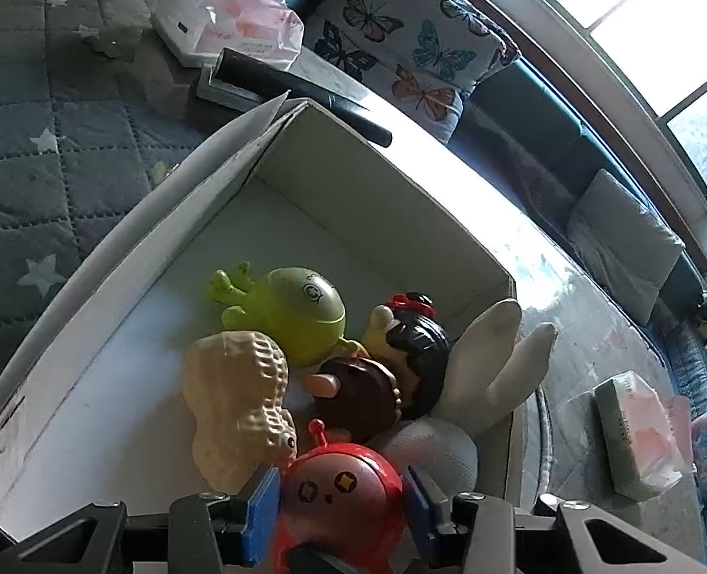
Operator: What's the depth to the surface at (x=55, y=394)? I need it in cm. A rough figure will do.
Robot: 14cm from the camera.
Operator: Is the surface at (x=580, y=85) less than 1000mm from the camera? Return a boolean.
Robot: False
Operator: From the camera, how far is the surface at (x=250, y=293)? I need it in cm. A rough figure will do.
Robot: That's 21cm.
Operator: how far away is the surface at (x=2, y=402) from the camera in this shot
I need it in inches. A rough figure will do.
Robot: It's 4in away.
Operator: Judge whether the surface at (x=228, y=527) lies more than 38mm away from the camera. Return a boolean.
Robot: True
